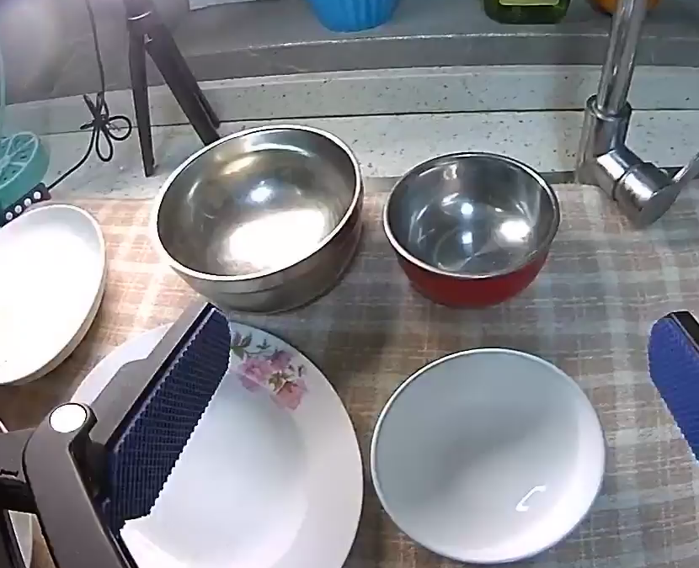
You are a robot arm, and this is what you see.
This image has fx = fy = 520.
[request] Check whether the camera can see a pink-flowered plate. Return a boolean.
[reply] True
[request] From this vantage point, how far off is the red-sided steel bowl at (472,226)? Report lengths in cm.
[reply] I'd say 35.6cm.
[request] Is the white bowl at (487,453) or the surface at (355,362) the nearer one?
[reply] the white bowl at (487,453)
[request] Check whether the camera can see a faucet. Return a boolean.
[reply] True
